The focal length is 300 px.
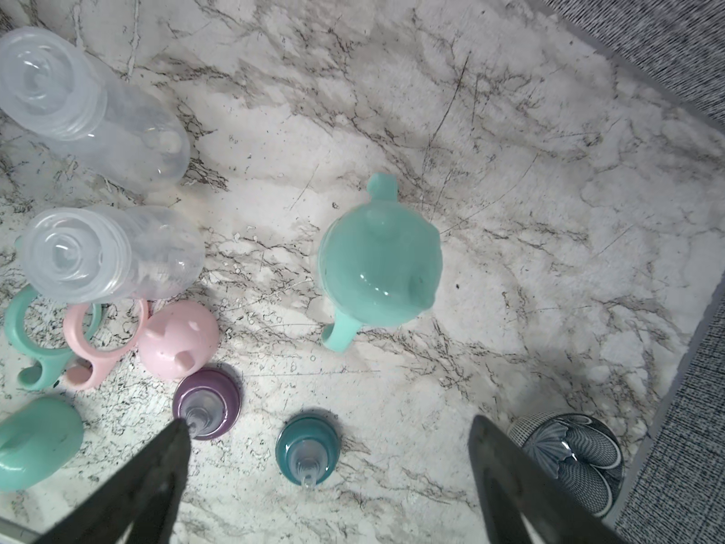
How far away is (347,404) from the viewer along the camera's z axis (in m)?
0.338

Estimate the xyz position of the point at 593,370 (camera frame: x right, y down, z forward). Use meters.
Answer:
(0.268, 0.107, 0.392)

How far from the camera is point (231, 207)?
29.9cm

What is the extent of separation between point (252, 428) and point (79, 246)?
240mm

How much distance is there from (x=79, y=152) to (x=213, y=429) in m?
0.246

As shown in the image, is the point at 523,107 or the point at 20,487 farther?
the point at 523,107

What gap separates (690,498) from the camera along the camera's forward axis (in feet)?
1.351

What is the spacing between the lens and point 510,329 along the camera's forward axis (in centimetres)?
36.8

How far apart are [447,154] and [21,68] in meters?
0.339

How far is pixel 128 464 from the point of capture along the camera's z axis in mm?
69

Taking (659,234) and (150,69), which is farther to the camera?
(659,234)

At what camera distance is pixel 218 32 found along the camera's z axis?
28.5 centimetres

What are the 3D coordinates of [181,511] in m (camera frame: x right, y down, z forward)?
(-0.194, 0.236, 0.309)

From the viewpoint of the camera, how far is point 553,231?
36.9cm

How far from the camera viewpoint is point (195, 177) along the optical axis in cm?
29.1

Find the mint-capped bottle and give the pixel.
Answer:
(379, 263)

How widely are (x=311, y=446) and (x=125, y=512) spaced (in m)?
0.271

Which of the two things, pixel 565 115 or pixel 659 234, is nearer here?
pixel 565 115
